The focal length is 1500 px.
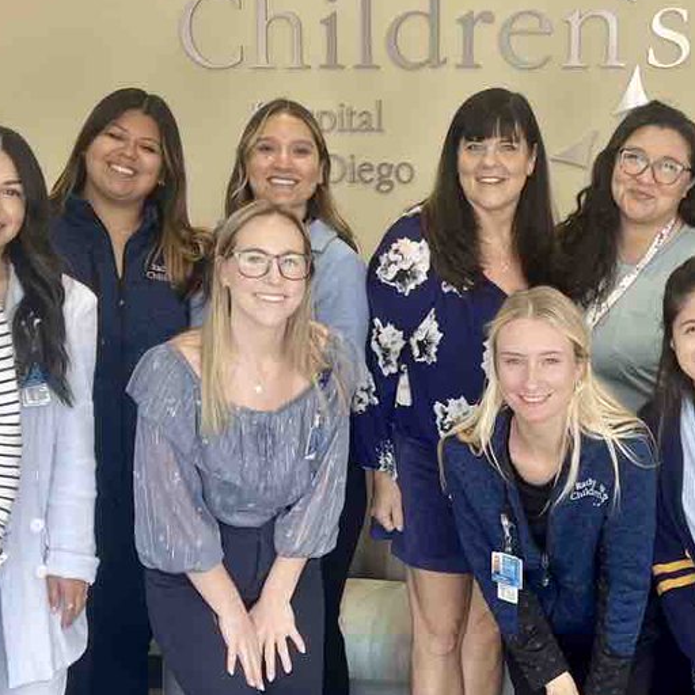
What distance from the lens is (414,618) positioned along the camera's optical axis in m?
3.42

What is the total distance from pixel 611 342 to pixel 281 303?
0.82 metres

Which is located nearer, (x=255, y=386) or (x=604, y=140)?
(x=255, y=386)

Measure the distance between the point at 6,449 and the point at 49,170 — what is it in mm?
3028

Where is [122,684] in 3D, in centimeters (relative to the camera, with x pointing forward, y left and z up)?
(350, 52, -79)

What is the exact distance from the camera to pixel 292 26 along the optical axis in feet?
17.3

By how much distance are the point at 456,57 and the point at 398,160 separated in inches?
16.0

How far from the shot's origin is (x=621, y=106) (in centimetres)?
508

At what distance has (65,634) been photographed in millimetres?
2966

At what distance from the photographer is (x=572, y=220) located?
3.51 meters

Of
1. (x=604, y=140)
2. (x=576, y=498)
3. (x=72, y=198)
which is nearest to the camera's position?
(x=576, y=498)

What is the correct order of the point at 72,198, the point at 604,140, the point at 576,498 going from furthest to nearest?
the point at 604,140 > the point at 72,198 > the point at 576,498

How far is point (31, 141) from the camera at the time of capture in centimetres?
556

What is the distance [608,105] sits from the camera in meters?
5.08

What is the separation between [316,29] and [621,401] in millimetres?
2375

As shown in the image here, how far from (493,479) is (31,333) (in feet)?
3.11

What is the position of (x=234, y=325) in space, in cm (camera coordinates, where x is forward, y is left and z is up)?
(303, 23, 5)

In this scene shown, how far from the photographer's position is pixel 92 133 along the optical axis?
11.3 ft

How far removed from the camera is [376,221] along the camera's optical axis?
17.6ft

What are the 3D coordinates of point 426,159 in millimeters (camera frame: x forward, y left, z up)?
(5230, -278, 657)

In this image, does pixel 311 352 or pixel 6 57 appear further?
pixel 6 57

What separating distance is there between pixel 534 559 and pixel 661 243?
824 mm

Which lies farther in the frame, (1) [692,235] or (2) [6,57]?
(2) [6,57]
